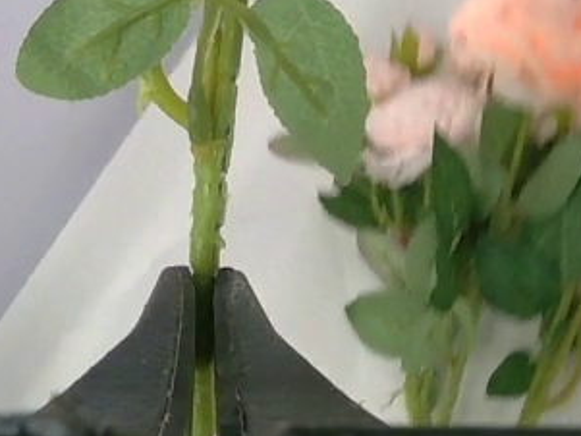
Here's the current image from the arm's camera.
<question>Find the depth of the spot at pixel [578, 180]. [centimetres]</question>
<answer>32.3</answer>
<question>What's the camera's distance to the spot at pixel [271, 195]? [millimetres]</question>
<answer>504</answer>
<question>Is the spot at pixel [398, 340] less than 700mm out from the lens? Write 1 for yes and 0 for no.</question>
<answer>1</answer>
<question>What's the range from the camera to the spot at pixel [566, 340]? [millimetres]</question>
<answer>327</answer>
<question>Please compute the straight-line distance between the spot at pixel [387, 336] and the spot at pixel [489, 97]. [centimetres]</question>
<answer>12.1</answer>
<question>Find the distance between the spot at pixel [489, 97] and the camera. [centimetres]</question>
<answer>36.0</answer>
